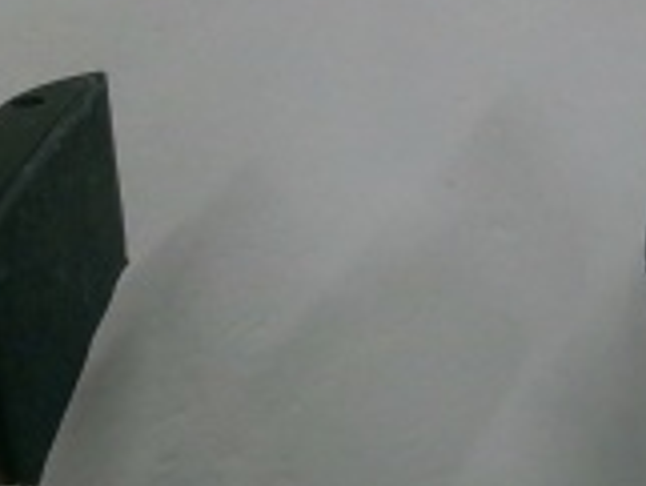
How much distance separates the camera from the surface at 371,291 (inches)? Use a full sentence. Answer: The depth of the surface at 371,291 is 4.8 in.
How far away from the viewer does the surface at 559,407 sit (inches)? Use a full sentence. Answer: In this image, the depth of the surface at 559,407 is roughly 4.6 in.
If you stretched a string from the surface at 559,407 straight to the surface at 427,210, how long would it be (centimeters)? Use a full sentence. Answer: The actual distance between the surface at 559,407 and the surface at 427,210 is close to 3.2 cm.
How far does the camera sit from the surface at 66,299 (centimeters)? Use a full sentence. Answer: From where the picture was taken, the surface at 66,299 is about 8.6 cm away.
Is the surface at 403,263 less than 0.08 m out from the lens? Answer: Nope.
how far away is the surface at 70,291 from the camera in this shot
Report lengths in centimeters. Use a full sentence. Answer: Measured from the camera, the surface at 70,291 is 8.7 cm away.
